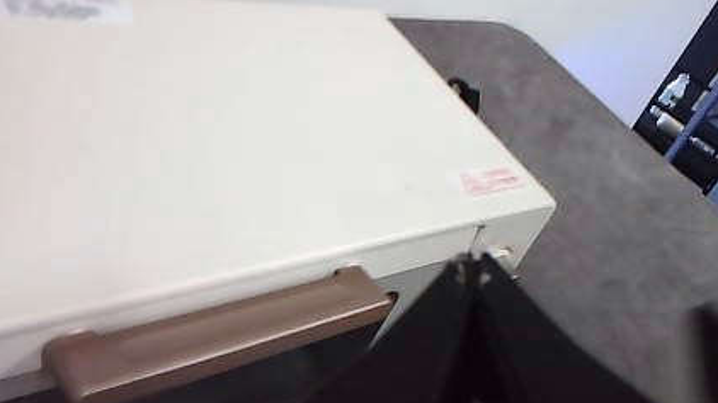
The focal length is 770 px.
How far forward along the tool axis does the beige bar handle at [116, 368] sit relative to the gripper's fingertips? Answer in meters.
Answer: 0.105
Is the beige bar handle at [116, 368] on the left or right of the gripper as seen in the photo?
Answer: left
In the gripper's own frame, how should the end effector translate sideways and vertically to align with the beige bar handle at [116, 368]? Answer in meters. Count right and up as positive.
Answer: [-0.117, -0.093]
